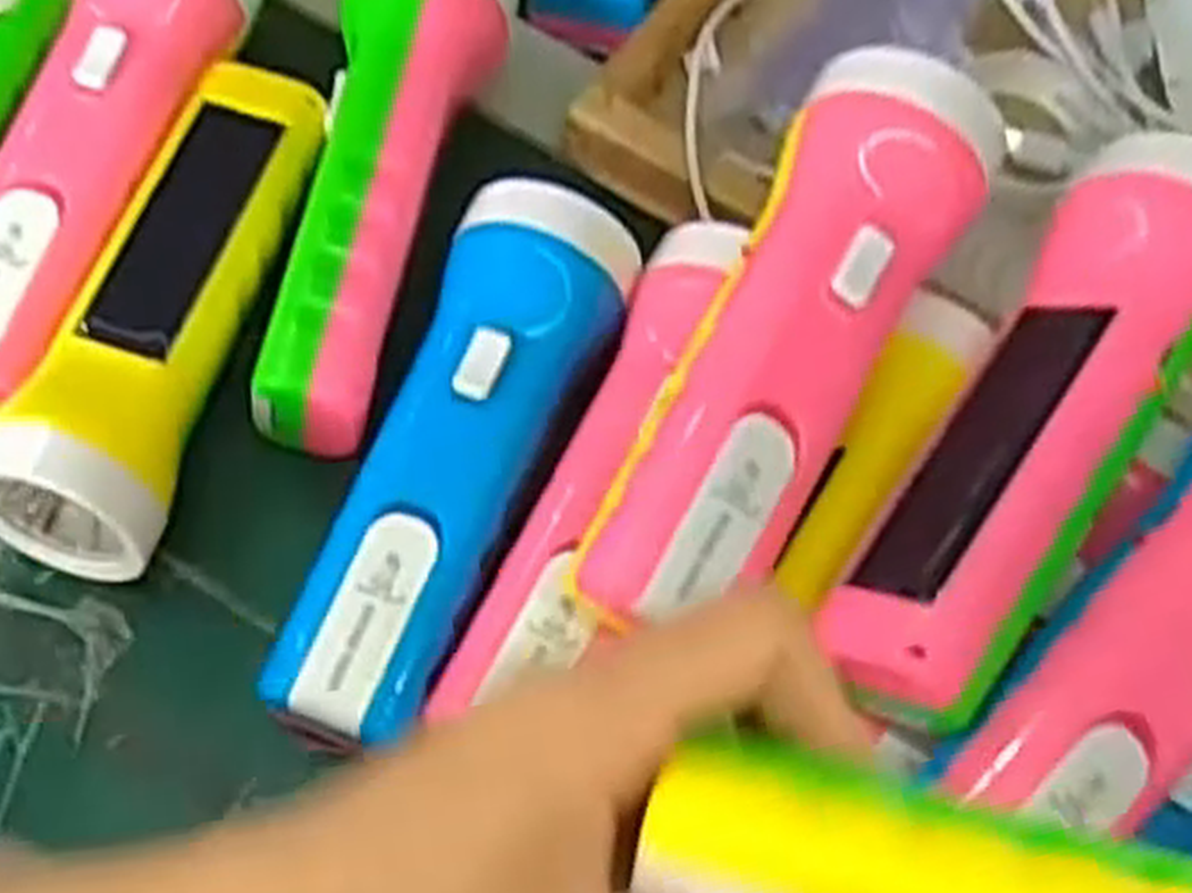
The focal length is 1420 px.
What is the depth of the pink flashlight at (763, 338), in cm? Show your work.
Edges: (933, 58), (648, 619)
Physical size ≈ 16.0 cm
Size in the image = √((933 − 648)² + (619 − 58)²) = 629 px
Distance = focal length × physical size / size in the image = 1420 × 16.0 / 629 = 36.1 cm
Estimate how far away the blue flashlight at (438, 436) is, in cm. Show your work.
Edges: (579, 194), (311, 732)
Physical size ≈ 16.7 cm
Size in the image = √((579 − 311)² + (732 − 194)²) = 601 px
Distance = focal length × physical size / size in the image = 1420 × 16.7 / 601 = 39.5 cm
